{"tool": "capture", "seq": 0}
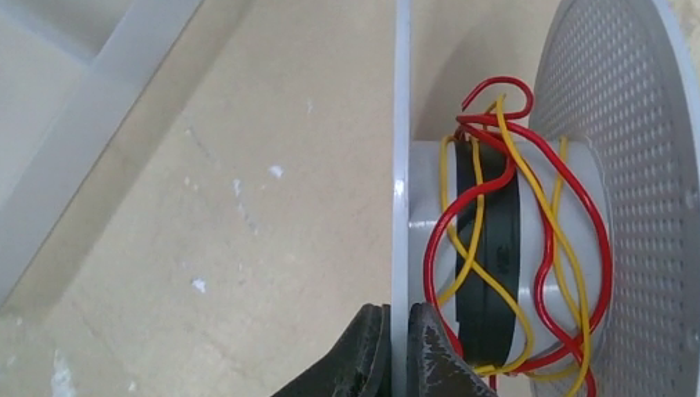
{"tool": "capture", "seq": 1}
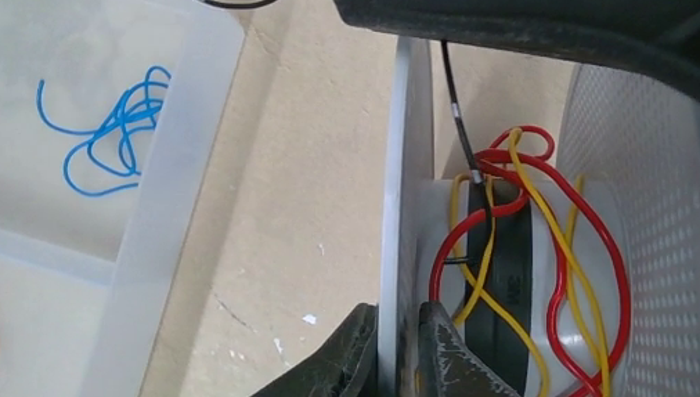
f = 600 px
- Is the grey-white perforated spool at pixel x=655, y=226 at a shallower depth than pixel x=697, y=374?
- no
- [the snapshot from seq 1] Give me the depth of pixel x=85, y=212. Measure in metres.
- about 0.339 metres
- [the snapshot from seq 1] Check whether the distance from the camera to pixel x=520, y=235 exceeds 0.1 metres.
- yes
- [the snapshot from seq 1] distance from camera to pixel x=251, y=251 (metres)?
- about 0.324 metres
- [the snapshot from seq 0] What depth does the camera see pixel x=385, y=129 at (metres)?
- about 0.314 metres
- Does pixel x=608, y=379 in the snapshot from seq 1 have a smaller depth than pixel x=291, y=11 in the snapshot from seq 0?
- yes
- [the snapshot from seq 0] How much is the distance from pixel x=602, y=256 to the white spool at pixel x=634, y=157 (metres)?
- about 0.030 metres
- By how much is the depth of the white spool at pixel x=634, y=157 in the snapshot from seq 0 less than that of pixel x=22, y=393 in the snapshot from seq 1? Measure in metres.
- 0.190 metres
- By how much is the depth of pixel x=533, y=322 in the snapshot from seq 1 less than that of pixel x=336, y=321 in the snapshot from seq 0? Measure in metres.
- 0.156 metres
